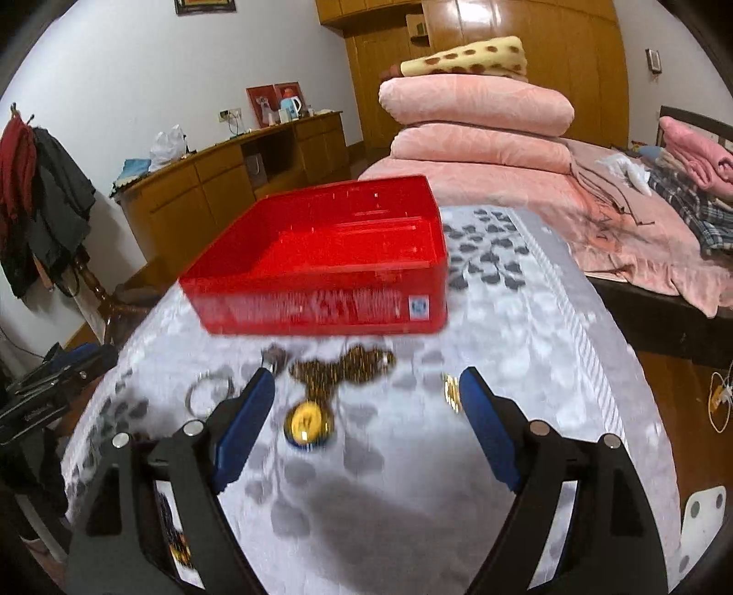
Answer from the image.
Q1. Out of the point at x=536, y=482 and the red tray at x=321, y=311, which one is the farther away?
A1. the red tray at x=321, y=311

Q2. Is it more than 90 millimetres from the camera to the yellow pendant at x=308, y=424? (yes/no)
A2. yes

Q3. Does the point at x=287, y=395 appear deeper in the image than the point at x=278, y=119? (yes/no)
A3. no

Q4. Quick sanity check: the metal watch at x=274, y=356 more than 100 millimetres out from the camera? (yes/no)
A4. yes

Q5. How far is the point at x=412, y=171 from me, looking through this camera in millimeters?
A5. 791 millimetres

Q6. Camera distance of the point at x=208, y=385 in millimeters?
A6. 212 millimetres

